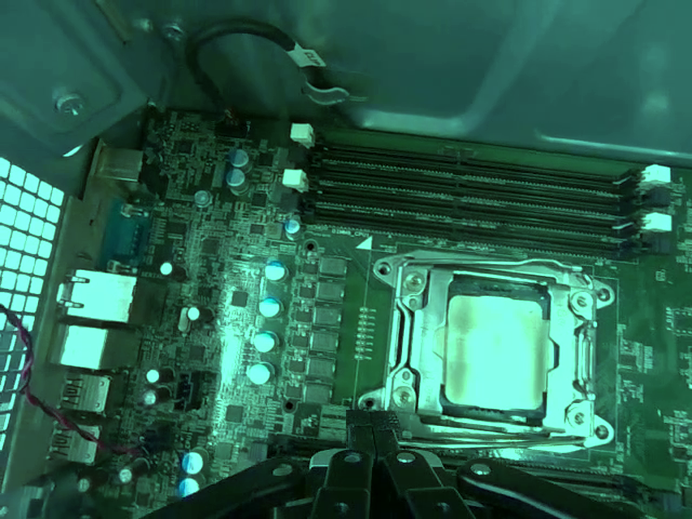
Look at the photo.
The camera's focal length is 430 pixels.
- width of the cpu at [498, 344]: 0.042 metres
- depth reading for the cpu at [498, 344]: 0.172 metres
